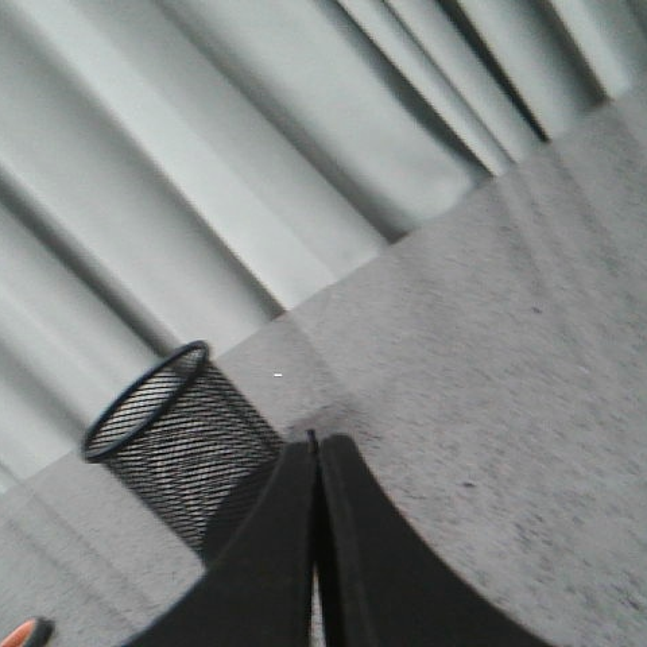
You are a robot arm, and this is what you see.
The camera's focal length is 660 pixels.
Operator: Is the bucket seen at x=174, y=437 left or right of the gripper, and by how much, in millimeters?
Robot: 71 left
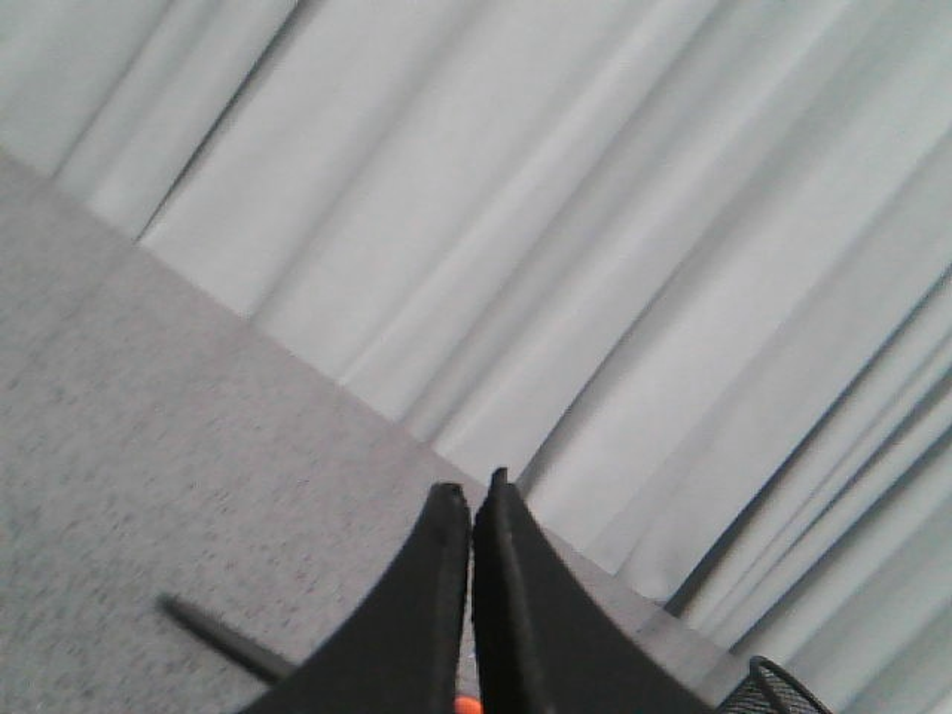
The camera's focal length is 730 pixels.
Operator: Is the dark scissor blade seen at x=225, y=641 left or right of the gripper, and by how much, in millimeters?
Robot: 98 left
